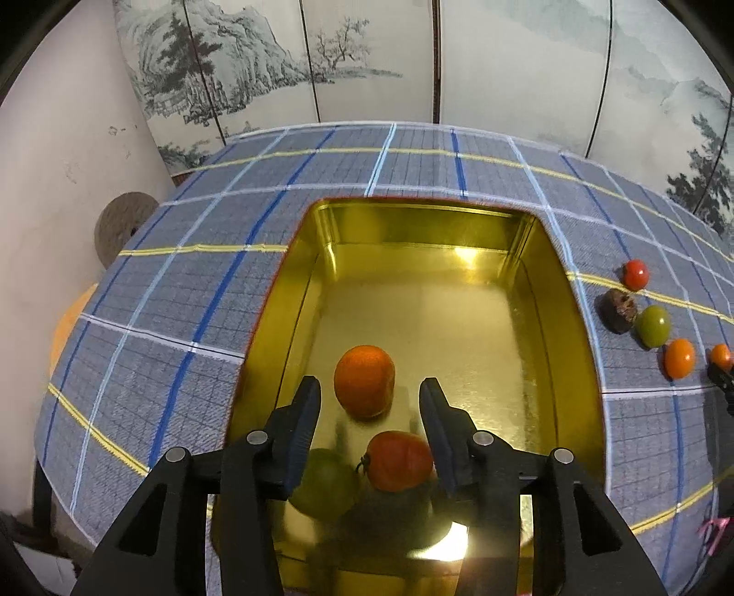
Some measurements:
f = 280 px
**Question:** Distance from the red tomato at (399, 461) to the gold tin at (574, 321)? Tell me briefly.
**Answer:** Just about 12.3 centimeters.

**Question:** Distance from the green fruit at (328, 486) to pixel (309, 274)? Tell me briefly.
**Answer:** Just about 14.4 centimeters.

**Question:** Distance from pixel (493, 497) to pixel (390, 249)? Tell me briefly.
**Answer:** Just about 20.1 centimeters.

**Question:** Distance from pixel (193, 182) to pixel (474, 296)? Tell me briefly.
**Answer:** Just about 45.8 centimeters.

**Question:** Distance from pixel (197, 328) to pixel (564, 441)? Tell me briefly.
**Answer:** Just about 27.4 centimeters.

**Question:** I'd like the distance from the camera to the gold tin at (574, 321). Tell me briefly.
**Answer:** The gold tin at (574, 321) sits about 13.1 centimeters away.

**Question:** How far does the red tomato at (399, 461) lie from the point of view of this shot? Tell me briefly.
**Answer:** The camera is 11.5 centimeters from the red tomato at (399, 461).

**Question:** In terms of distance to the camera, which is greater: pixel (309, 274) or the green fruit at (328, 486)? Tell me briefly.
**Answer:** It's pixel (309, 274).

